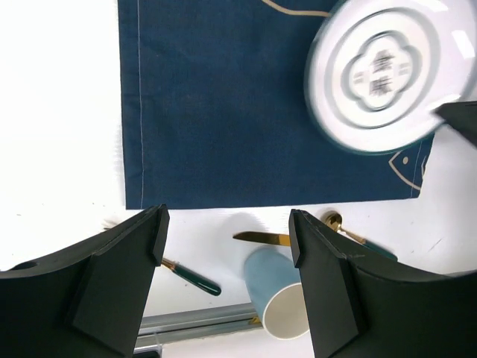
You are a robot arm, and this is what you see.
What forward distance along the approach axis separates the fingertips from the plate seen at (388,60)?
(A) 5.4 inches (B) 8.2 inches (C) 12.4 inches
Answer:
(B) 8.2 inches
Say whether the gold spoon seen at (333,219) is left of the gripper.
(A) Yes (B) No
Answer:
(B) No
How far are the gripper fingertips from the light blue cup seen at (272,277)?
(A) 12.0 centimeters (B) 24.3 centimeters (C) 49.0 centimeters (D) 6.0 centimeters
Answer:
(B) 24.3 centimeters
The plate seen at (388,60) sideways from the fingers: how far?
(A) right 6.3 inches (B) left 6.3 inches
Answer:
(A) right 6.3 inches
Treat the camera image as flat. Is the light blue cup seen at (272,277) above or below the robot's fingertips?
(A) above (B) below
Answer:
(B) below
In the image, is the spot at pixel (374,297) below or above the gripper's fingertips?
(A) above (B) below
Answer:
(B) below
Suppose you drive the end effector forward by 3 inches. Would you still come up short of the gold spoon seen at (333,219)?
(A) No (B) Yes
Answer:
(B) Yes
